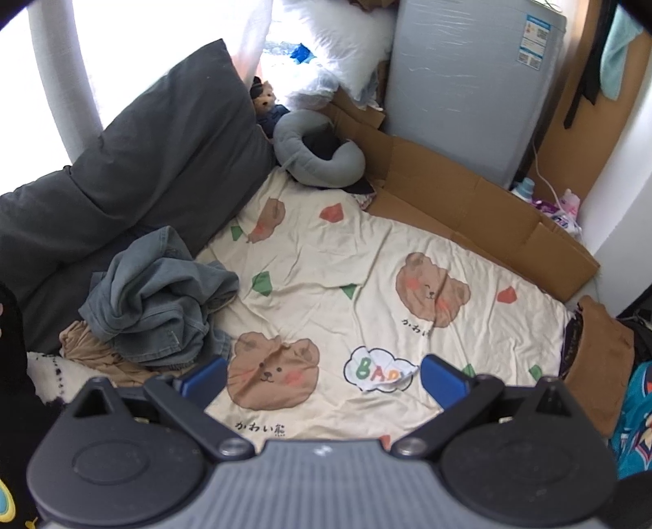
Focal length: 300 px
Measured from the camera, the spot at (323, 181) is 32.7 inches away.
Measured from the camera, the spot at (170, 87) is 21.0 inches away.
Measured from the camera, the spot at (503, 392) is 3.3 inches away.
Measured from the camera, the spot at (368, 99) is 31.2 inches away.
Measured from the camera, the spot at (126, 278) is 18.0 inches away.
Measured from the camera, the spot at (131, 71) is 18.3 inches away.
